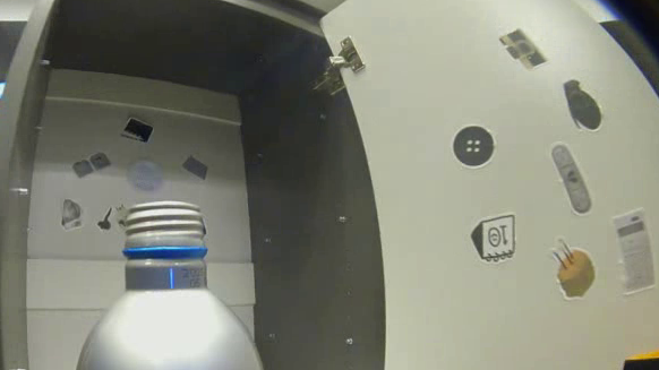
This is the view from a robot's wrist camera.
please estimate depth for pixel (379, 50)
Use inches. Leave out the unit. 16.4
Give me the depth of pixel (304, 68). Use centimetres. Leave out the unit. 53.4
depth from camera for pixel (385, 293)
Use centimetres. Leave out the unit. 37.2
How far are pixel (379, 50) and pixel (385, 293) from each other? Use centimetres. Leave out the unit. 31.0
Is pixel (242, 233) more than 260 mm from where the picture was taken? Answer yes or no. Yes.
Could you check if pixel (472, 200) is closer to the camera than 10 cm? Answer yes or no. No.
